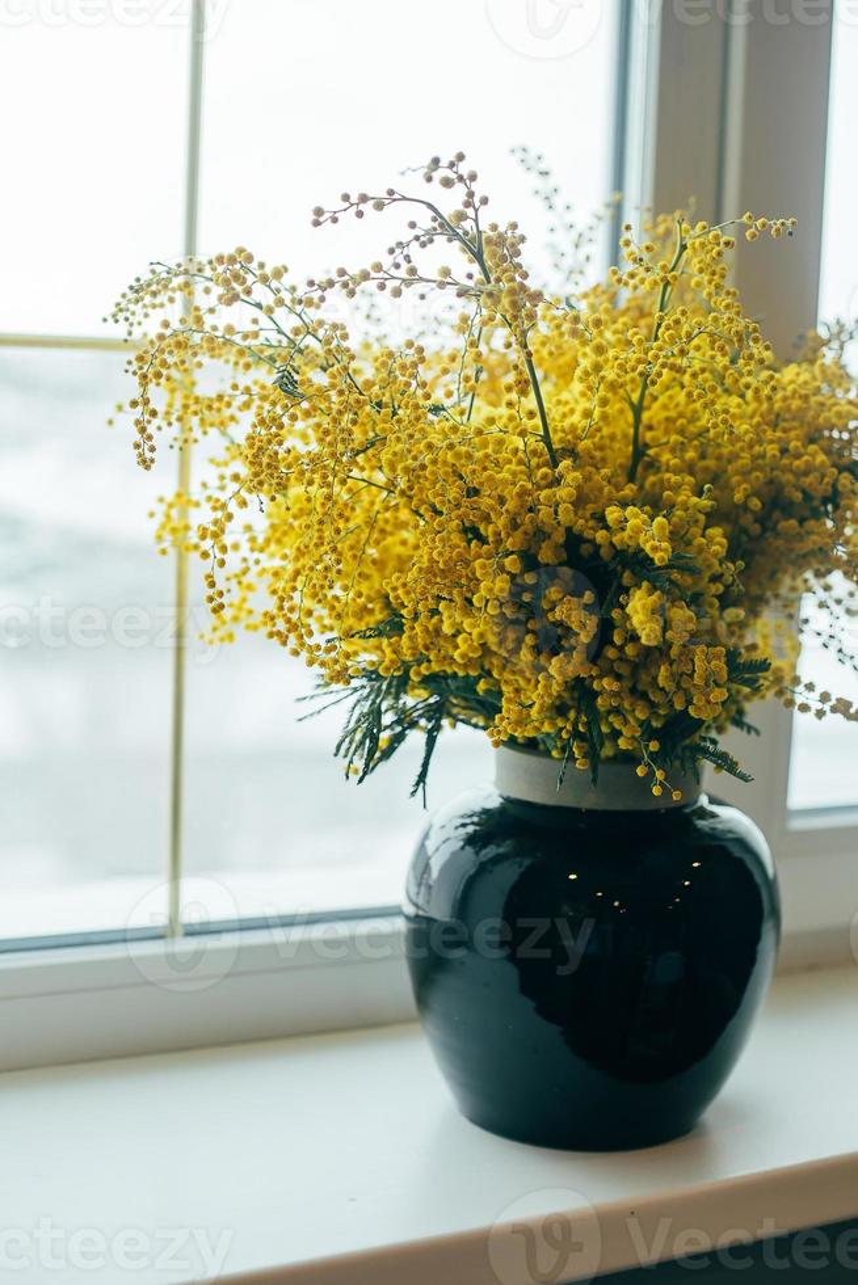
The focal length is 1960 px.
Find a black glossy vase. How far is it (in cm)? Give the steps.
Position in the image: (587, 953)
Opposite edges: (575, 772), (598, 1150)
Apparent span = √((598 − 575)² + (1150 − 772)²) = 379 px
Physical span ≈ 20.0 cm
Distance from the camera = focal length × physical span ÷ apparent span = 1960 × 20.0 ÷ 379 = 103.4 cm
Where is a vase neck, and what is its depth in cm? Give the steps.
Position in the image: (579, 784)
Opposite edges: (495, 774), (697, 797)
Apparent span = √((697 − 495)² + (797 − 774)²) = 203 px
Physical span ≈ 10.8 cm
Distance from the camera = focal length × physical span ÷ apparent span = 1960 × 10.8 ÷ 203 = 104.3 cm
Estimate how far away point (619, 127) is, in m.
1.279
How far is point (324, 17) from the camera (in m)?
1.189
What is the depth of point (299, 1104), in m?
1.125
